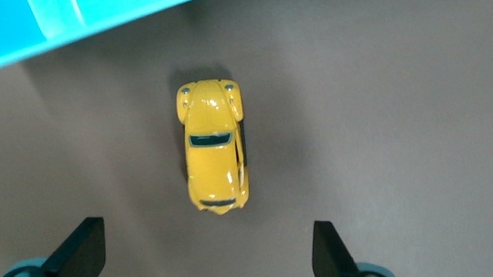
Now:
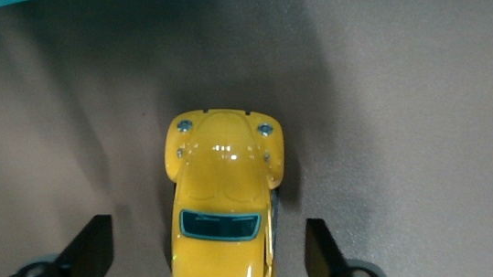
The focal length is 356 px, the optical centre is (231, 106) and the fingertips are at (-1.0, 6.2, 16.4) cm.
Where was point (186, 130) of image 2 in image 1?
[186, 92]
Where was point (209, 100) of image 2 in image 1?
[197, 76]
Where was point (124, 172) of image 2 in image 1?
[153, 125]
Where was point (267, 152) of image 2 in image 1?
[231, 98]
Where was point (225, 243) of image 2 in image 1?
[214, 148]
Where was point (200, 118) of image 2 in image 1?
[194, 85]
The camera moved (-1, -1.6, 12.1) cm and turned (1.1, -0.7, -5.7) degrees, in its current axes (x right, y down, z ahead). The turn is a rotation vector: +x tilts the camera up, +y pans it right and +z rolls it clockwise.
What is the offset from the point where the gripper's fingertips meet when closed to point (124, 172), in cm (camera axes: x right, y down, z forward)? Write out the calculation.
In image 1: (153, 125)
Lens distortion: small
Without the rotation = (153, 125) rotated by (-1.1, 0.7, 5.7) degrees = (156, 124)
Parallax in y = 124 - 172 = -48 px
Pixels from centre = 124 - 106 = 18 px
Depth = (focal length * move down - pixels from centre * move ahead) / parallax = (356 * (-1.6) - 18 * 12.1) / (-48) = (-569.6 - 217.8) / (-48) = -787.4 / (-48) = 16.4 cm
Right of the camera = (x - centre x) * depth / focal length = (124 - 231) * 16.4 / 356 = -4.9 cm
Down from the camera = (y - centre y) * depth / focal length = (172 - 106) * 16.4 / 356 = 3.0 cm
Offset = (right, down, depth) - fingertips = (-4.9, 3.0, 16.4) - (-1.0, 6.2, 16.4) = (-3.9, -3.2, 0.0) cm
Between the fingers? no
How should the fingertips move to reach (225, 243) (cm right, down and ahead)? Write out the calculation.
In image 1: (214, 148)
Lens distortion: small
Without the rotation = (214, 148) rotated by (-1.1, 0.7, 5.7) degrees = (214, 153)
Parallax in y = 153 - 243 = -90 px
Pixels from centre = 153 - 106 = 47 px
Depth = (focal length * move down - pixels from centre * move ahead) / parallax = (356 * (-1.6) - 47 * 12.1) / (-90) = (-569.6 - 568.7) / (-90) = -1138.3 / (-90) = 12.6 cm
Right of the camera = (x - centre x) * depth / focal length = (225 - 231) * 12.6 / 356 = -0.2 cm
Down from the camera = (y - centre y) * depth / focal length = (243 - 106) * 12.6 / 356 = 4.8 cm
Offset = (right, down, depth) - fingertips = (-0.2, 4.8, 12.6) - (-1.0, 6.2, 16.4) = (0.8, -1.4, -3.8) cm
Between the fingers? maybe
